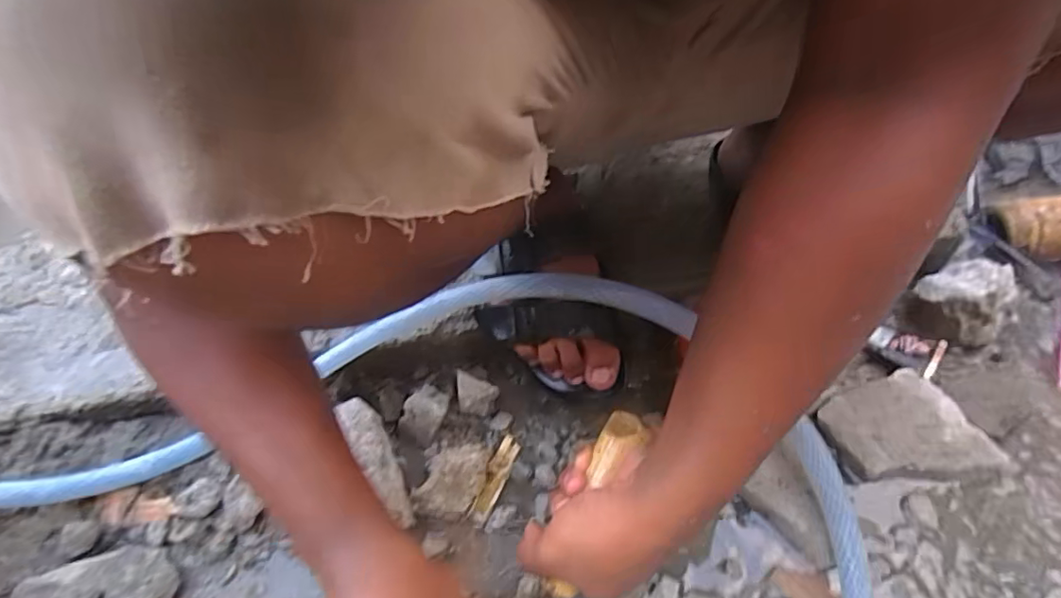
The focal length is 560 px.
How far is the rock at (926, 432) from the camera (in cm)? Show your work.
Edge pixels: (827, 442), (993, 439)
Actual span ≈ 13.0 cm
Apparent span = √((993 - 827)² + (442 - 439)²) = 166 px
Distance = focal length × actual span / apparent span = 560 × 13.0 / 166 = 43.9 cm
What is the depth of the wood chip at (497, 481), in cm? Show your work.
Edge pixels: (512, 435), (476, 526)
Actual span ≈ 8.0 cm
Apparent span = √((512 - 476)² + (526 - 435)²) = 98 px
Distance = focal length × actual span / apparent span = 560 × 8.0 / 98 = 45.7 cm
